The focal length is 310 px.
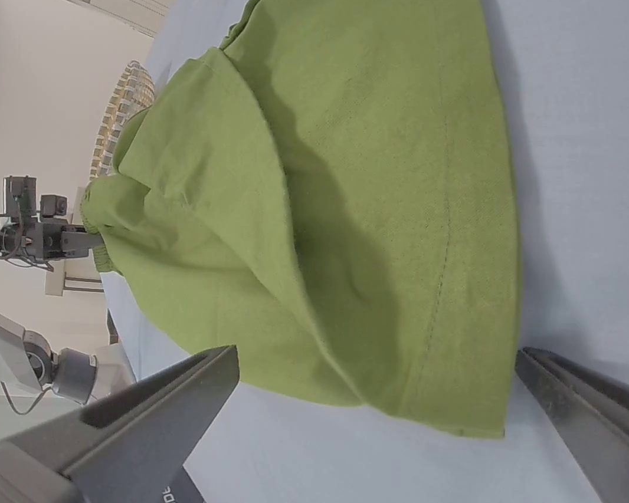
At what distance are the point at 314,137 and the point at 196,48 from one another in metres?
0.389

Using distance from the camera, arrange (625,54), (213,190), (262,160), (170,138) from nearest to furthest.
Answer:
(625,54), (262,160), (213,190), (170,138)

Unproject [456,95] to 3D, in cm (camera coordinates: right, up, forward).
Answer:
(4.7, 5.3, 8.8)

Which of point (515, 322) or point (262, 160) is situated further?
point (262, 160)

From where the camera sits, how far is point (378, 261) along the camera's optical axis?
11.1 cm

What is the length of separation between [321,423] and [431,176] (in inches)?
4.50

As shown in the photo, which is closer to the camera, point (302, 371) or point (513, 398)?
point (513, 398)

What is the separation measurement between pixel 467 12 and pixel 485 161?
2.47 inches

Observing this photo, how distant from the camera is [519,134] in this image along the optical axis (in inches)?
3.01

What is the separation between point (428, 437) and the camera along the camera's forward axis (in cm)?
9.4

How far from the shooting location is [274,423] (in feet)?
0.515

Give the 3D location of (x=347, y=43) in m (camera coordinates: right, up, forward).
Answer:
(0.013, 0.104, 0.132)

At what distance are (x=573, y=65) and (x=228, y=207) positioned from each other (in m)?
0.174

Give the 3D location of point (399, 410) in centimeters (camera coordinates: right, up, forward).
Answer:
(2.7, -5.4, 9.6)

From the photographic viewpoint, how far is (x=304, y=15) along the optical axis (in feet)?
0.539

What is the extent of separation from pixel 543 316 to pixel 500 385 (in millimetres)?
23

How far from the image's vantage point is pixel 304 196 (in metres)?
0.139

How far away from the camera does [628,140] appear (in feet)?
0.172

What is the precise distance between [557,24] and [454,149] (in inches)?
2.36

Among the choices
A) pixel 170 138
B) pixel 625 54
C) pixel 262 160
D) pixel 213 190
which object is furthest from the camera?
pixel 170 138

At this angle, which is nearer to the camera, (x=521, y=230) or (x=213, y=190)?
(x=521, y=230)

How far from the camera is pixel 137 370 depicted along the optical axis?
0.387 meters

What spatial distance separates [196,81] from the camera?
0.690ft
